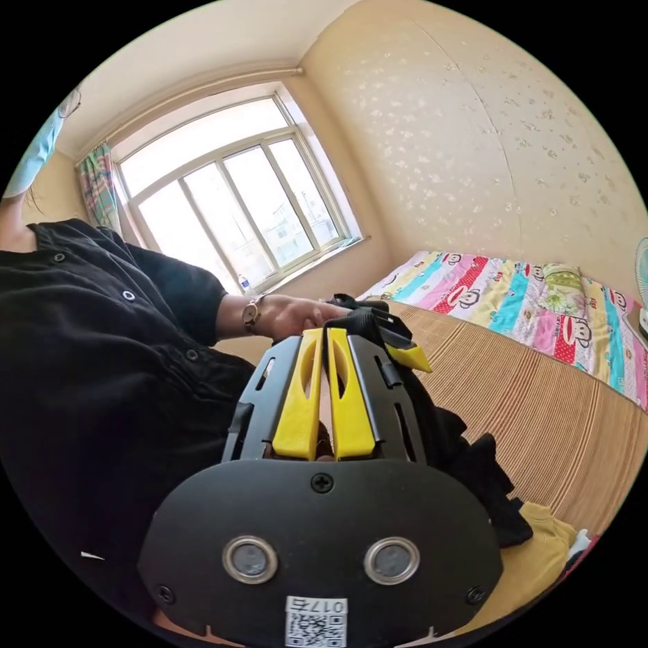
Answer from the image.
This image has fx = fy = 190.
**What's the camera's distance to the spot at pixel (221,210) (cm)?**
Its depth is about 153.9 centimeters.

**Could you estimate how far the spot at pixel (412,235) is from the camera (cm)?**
Its depth is about 181.2 centimeters.

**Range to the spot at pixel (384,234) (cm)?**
That's 207.8 centimeters.

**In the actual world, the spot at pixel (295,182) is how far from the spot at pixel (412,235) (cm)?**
I'd say 135.6 centimeters.

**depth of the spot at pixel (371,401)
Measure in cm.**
7.3 centimeters from the camera.

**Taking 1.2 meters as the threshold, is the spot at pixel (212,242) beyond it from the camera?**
Yep.

